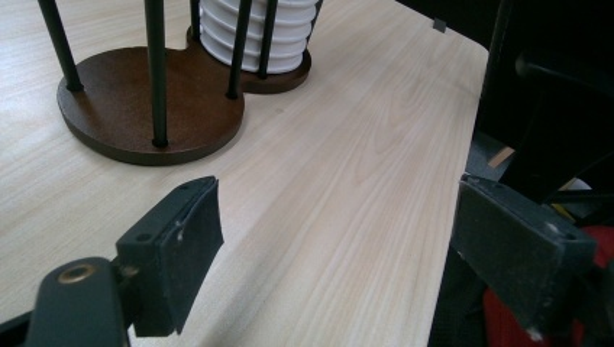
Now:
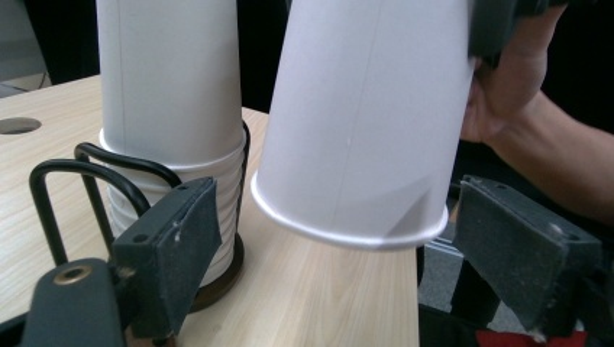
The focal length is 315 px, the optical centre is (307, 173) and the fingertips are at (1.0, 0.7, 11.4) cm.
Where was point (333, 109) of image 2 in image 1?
out of view
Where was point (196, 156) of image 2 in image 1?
out of view
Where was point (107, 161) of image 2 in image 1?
out of view
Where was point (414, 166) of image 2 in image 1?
out of view
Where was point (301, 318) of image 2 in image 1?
[357, 128]
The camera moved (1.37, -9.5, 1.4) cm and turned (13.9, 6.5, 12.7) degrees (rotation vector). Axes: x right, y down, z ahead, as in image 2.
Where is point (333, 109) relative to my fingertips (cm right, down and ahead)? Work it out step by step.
Match in image 1: out of view, so can't triangulate
Depth ≈ 9.7 cm
Right of the camera = (x - centre x) * depth / focal length = (333 - 307) * 9.7 / 315 = 0.8 cm
Down from the camera = (y - centre y) * depth / focal length = (109 - 173) * 9.7 / 315 = -2.0 cm
Offset = (right, down, depth) - fingertips = (0.8, -2.0, 9.7) - (1.0, 0.7, 11.4) = (-0.2, -2.7, -1.7) cm
If I closed now, would that point be between the fingertips? no
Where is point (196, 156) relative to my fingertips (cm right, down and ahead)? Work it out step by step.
Match in image 1: out of view, so can't triangulate
Depth ≈ 17.7 cm
Right of the camera = (x - centre x) * depth / focal length = (196 - 307) * 17.7 / 315 = -6.2 cm
Down from the camera = (y - centre y) * depth / focal length = (156 - 173) * 17.7 / 315 = -1.0 cm
Offset = (right, down, depth) - fingertips = (-6.2, -1.0, 17.7) - (1.0, 0.7, 11.4) = (-7.2, -1.7, 6.3) cm
If I closed now, would that point be between the fingertips? no
